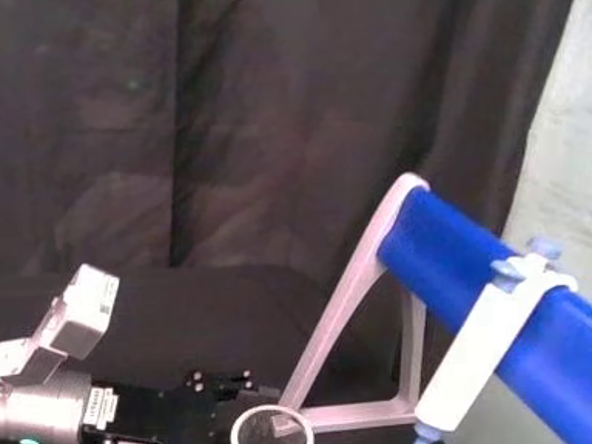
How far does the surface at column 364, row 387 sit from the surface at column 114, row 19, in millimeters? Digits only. 516
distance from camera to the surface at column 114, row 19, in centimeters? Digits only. 71
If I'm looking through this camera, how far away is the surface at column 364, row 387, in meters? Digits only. 0.70
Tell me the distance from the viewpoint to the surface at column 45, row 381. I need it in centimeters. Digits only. 41
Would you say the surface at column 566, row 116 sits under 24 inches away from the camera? Nope.
